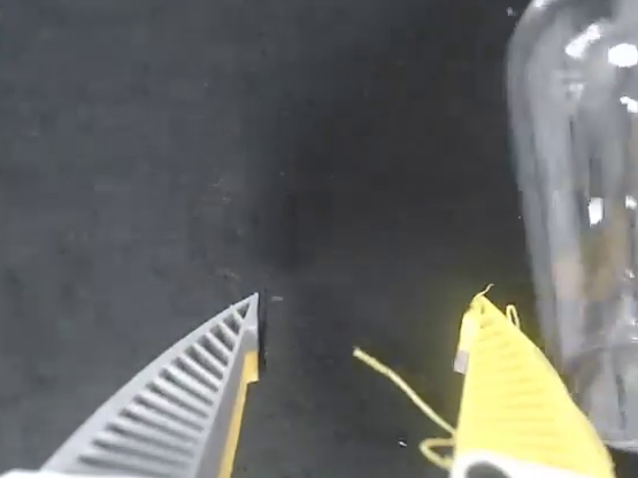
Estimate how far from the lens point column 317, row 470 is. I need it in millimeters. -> about 162 millimetres
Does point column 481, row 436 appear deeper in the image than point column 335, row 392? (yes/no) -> no
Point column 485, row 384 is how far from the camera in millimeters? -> about 98 millimetres
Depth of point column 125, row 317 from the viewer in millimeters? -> about 144 millimetres
